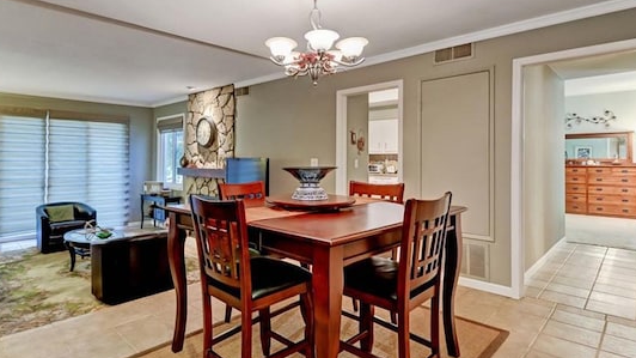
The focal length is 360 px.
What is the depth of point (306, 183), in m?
2.363
